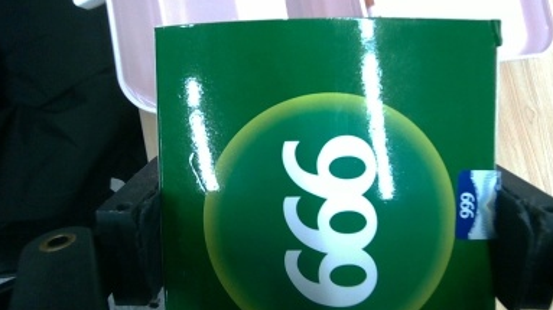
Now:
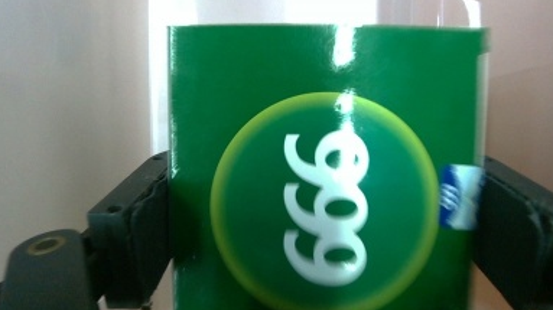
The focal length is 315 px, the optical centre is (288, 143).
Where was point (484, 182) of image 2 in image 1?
on the gripper
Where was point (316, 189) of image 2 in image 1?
moved
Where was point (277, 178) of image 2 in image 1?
moved
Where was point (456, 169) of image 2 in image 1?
moved
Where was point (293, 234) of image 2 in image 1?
moved
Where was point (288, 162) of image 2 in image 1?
moved
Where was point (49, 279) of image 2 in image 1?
on the gripper
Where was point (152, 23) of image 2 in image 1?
[162, 13]
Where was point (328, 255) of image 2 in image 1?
moved
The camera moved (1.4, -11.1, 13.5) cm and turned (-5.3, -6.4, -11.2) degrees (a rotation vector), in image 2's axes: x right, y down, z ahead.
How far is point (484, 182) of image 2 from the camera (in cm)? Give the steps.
Match in image 1: it moves with the camera, so can't triangulate
Depth ≈ 7.7 cm
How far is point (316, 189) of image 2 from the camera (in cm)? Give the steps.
Match in image 1: it moved, so can't triangulate
Depth ≈ 7.2 cm
